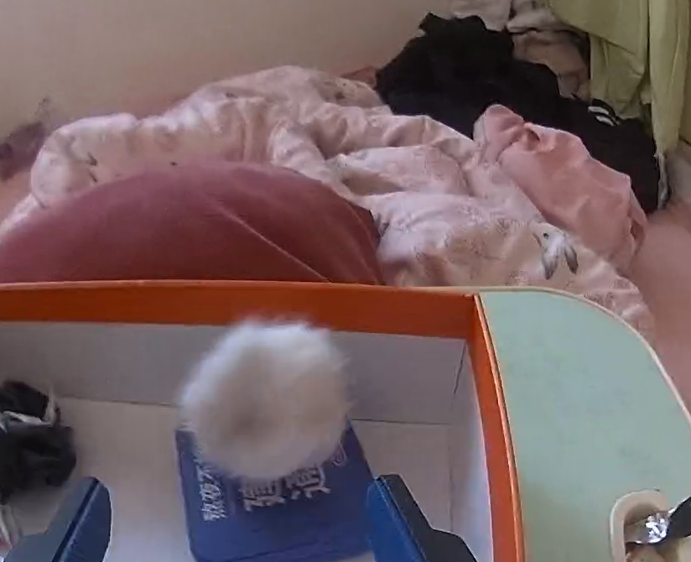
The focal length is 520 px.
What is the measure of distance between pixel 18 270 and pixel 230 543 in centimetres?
25.3

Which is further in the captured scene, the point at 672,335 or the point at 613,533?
the point at 672,335

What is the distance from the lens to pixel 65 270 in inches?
11.14

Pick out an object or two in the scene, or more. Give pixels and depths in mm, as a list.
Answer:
- blue case (281, 513): 153 mm
- white fluffy ball (264, 404): 152 mm

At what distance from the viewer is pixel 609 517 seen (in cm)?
17.0

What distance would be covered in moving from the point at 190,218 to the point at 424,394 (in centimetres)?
17.8

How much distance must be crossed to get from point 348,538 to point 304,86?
720 mm

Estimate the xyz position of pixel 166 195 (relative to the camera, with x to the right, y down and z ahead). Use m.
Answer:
(-0.111, -0.057, 0.314)

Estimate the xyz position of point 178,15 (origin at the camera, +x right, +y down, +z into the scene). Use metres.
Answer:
(-0.351, -0.634, 1.058)

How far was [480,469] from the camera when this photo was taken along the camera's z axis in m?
0.143

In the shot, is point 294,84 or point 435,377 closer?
point 435,377

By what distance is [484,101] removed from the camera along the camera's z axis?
0.922 meters

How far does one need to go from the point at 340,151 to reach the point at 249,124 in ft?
0.371

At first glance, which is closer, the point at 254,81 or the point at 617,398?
the point at 617,398

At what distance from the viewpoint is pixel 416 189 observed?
20.46 inches

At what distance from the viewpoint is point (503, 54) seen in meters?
0.966

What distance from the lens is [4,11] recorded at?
945mm

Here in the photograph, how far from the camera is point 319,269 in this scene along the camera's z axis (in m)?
0.293
